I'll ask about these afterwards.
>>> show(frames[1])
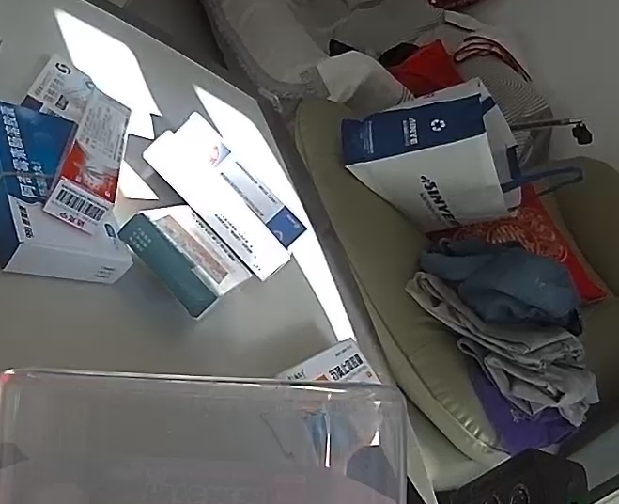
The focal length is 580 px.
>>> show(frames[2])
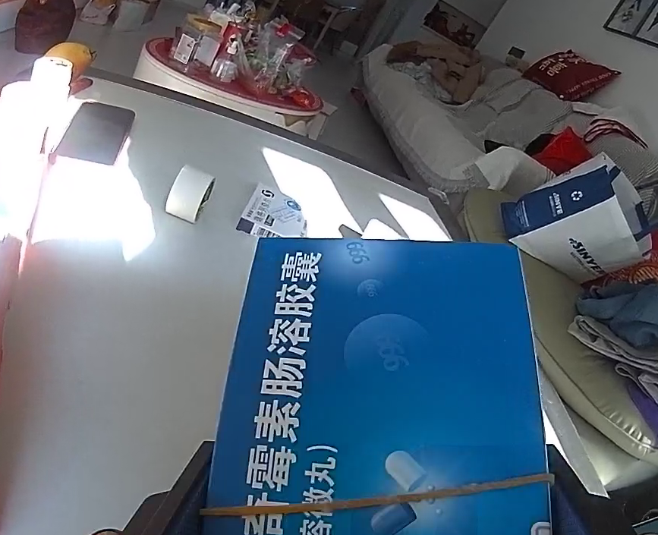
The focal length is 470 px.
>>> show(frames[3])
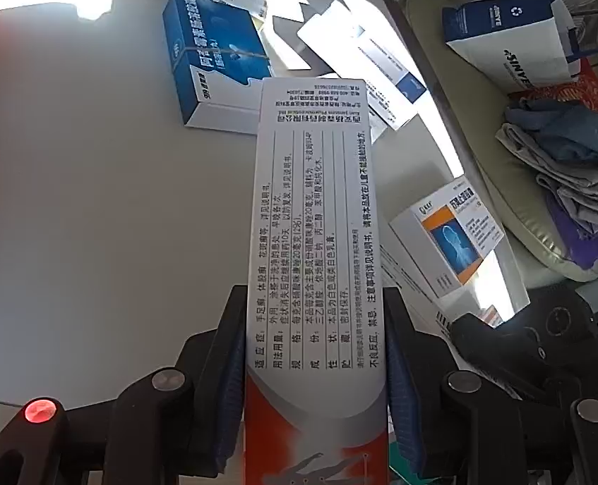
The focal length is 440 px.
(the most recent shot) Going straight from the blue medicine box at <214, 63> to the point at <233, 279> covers 149 millimeters.
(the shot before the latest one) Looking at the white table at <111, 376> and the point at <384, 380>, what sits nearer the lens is the point at <384, 380>.
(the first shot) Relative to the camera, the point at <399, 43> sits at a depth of 2271 millimeters.
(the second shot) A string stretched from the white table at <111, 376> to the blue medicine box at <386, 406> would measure 217 millimeters.
